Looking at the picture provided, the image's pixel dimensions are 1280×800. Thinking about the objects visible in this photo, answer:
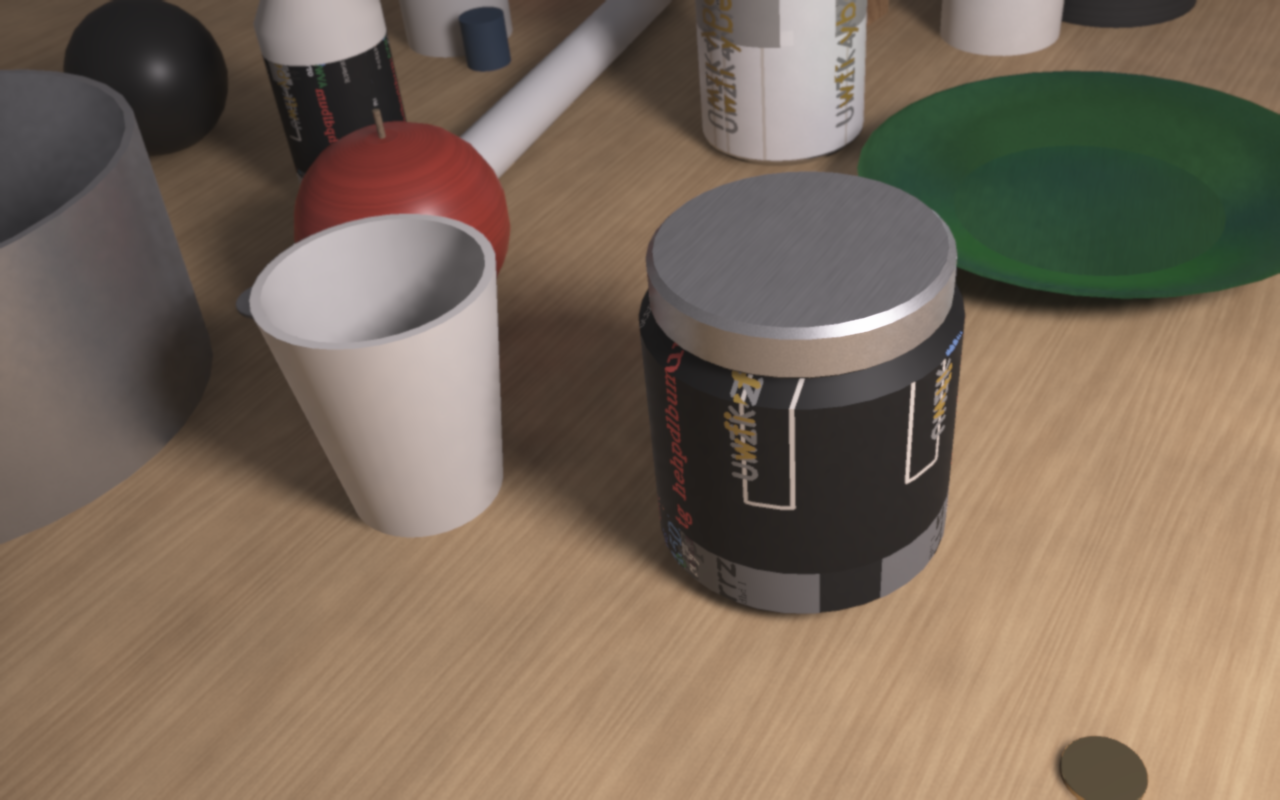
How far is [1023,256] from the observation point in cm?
46.5

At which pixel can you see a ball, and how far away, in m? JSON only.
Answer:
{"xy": [154, 68], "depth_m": 0.560}

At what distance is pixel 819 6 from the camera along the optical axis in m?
0.498

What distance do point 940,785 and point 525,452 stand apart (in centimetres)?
17.4

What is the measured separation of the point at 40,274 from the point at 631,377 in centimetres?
19.1

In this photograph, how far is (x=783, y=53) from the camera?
50.9 centimetres

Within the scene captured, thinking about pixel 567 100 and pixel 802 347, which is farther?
pixel 567 100

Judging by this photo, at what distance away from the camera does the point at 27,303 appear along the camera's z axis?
0.363 m

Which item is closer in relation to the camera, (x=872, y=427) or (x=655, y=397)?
(x=872, y=427)

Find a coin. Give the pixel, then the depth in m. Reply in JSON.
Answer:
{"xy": [1103, 770], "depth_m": 0.293}

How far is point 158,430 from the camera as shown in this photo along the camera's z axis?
0.422 meters

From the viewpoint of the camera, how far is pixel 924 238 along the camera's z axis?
1.005 feet

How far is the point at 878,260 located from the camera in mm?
300

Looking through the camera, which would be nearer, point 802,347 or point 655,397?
point 802,347

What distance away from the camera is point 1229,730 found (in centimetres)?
30.1

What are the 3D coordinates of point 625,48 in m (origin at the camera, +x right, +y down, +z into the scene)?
(-0.008, -0.188, 0.654)

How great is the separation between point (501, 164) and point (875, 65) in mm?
207

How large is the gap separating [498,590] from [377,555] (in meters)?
0.043

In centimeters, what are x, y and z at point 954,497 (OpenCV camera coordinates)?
(9.6, 3.0, 37.3)
